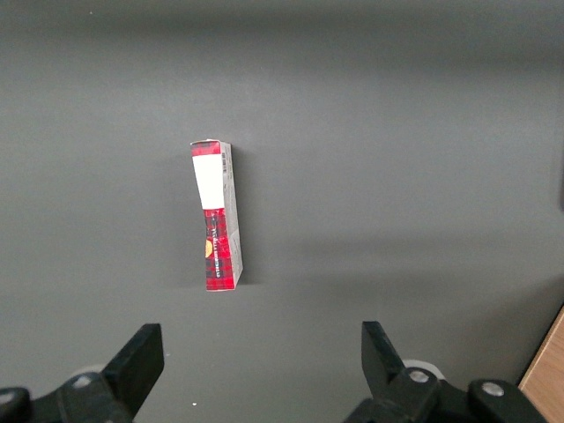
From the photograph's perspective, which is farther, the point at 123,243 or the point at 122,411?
the point at 123,243

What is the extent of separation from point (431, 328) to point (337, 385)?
192 mm

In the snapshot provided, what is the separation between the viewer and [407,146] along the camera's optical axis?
51.6 cm

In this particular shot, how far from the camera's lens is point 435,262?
55.2 centimetres

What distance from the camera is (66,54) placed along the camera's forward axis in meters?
0.491

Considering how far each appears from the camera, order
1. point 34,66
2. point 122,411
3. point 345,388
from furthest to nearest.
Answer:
point 345,388 → point 34,66 → point 122,411

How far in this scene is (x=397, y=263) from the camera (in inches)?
21.77

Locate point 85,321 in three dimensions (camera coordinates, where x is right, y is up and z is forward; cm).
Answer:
(-33.5, -17.6, 57.0)

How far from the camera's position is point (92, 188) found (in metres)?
0.526

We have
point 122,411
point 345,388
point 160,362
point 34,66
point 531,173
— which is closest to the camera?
point 122,411

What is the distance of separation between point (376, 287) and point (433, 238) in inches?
4.72

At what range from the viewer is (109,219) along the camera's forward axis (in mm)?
536

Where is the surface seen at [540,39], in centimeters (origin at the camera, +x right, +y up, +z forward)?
(36.8, 25.4, 49.0)

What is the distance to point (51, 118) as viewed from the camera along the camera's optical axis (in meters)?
0.507

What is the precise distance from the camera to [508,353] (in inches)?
23.25

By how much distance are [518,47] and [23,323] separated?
0.887m

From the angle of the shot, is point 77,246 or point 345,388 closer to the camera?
point 77,246

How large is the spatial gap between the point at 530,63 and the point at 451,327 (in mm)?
425

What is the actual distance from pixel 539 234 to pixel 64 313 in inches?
30.99

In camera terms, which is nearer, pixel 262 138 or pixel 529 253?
pixel 262 138

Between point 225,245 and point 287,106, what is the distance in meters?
0.224

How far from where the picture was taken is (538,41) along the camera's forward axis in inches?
19.29

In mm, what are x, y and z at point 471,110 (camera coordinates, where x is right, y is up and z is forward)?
(279, 158, 507)
